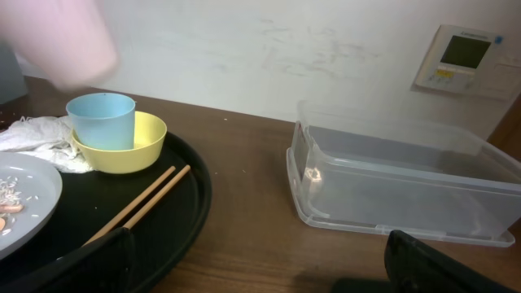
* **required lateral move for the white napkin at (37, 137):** left
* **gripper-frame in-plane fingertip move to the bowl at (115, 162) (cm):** left: 18.5, down: 8.8
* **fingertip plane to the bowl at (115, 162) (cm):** 22.5
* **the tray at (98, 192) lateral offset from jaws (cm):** left: 19.8
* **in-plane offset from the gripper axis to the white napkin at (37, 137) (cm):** left: 29.0, down: 6.0
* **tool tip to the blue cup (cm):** 29.4
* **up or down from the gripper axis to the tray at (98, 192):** down
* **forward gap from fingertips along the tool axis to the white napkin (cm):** 24.1
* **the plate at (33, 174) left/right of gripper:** left
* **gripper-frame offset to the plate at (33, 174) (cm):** left: 27.5, down: 9.3, forward: 20.1
